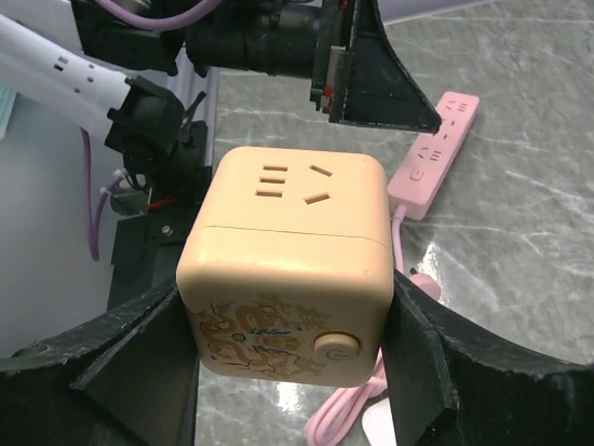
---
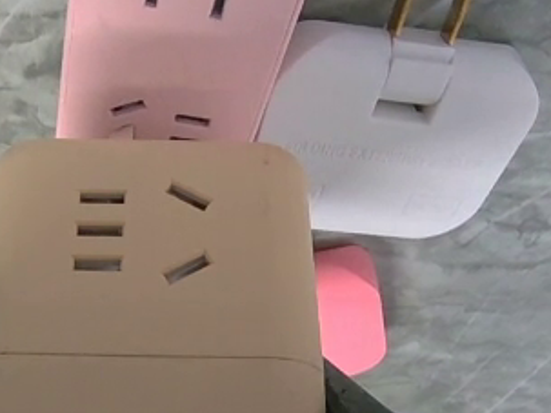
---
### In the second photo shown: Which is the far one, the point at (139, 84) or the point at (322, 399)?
The point at (139, 84).

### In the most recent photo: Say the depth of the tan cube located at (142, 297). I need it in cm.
10.8 centimetres.

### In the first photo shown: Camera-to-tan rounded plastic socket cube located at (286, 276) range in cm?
10.4 centimetres.

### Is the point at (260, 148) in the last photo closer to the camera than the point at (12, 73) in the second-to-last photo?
Yep.

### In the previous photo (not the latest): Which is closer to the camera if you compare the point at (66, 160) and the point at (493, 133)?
The point at (493, 133).

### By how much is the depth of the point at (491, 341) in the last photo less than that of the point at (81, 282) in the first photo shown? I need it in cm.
26.0 centimetres.

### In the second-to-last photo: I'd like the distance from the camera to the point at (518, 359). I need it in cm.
6.8 centimetres.

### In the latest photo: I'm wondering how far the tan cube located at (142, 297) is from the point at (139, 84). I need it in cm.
5.8 centimetres.

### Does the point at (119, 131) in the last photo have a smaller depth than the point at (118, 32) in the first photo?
Yep.

